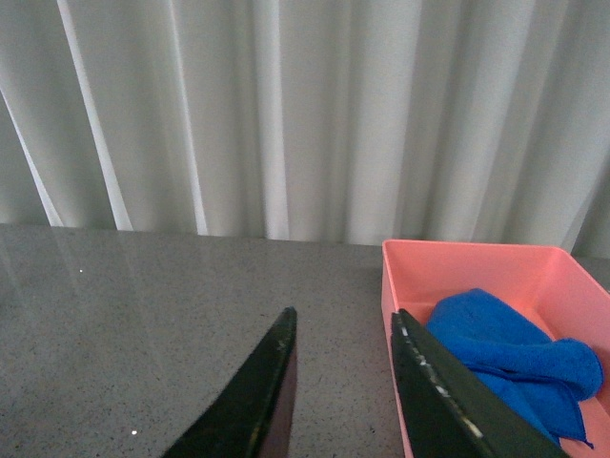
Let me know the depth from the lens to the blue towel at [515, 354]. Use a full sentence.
Seen from the camera, the blue towel at [515, 354] lies at a depth of 0.381 meters.
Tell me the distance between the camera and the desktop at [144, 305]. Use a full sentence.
In camera coordinates, the desktop at [144, 305] has a depth of 0.561 meters.
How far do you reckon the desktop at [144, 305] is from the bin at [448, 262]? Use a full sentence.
As the crow flies, the desktop at [144, 305] to the bin at [448, 262] is 0.446 meters.
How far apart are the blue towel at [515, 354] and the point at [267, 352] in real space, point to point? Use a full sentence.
The estimated distance from the point at [267, 352] to the blue towel at [515, 354] is 0.385 meters.
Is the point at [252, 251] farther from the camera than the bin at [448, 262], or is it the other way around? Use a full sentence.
When the point at [252, 251] and the bin at [448, 262] are compared by camera distance, the farther is the point at [252, 251].
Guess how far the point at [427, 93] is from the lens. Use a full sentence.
Seen from the camera, the point at [427, 93] lies at a depth of 0.601 meters.
